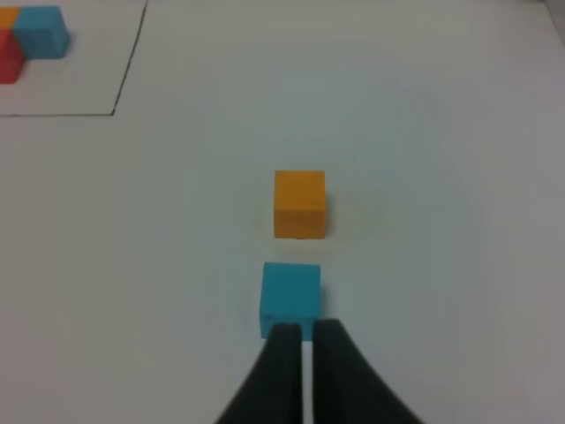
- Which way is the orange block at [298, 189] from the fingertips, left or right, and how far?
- right 0.018m
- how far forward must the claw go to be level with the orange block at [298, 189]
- 0.300m
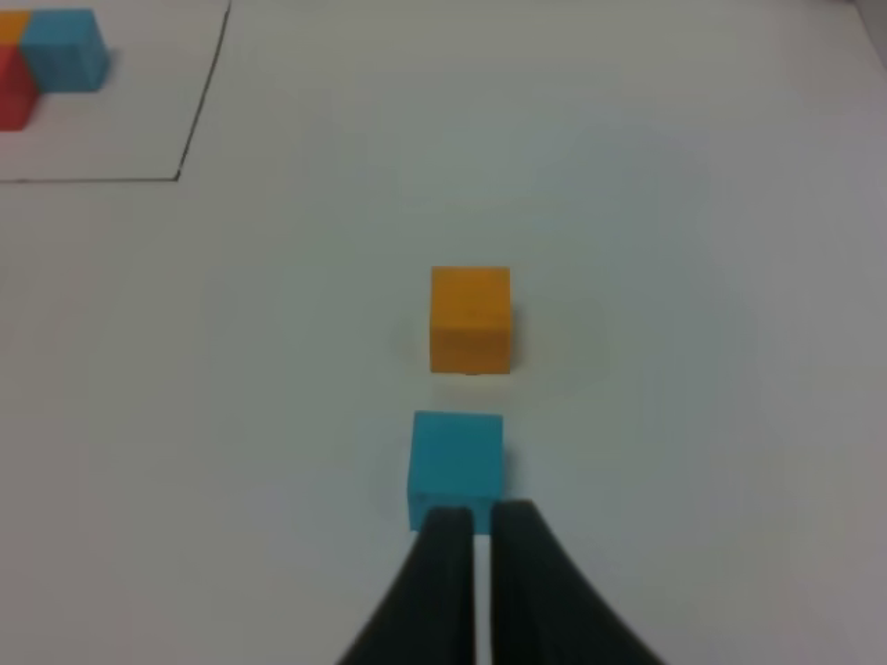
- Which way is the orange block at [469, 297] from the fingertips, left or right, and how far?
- right 0.018m
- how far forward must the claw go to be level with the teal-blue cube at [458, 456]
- 0.222m
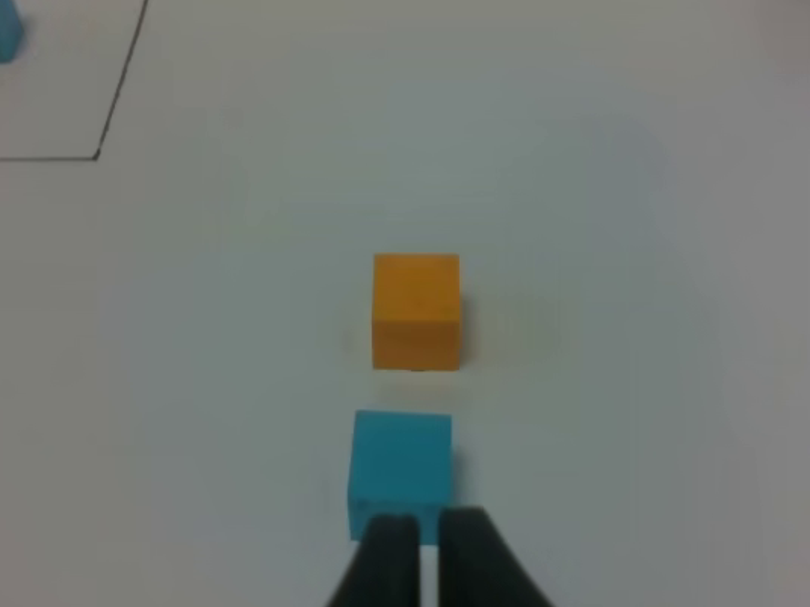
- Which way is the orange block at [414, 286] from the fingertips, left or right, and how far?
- right 0.018m
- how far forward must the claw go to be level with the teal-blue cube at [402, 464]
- 0.221m
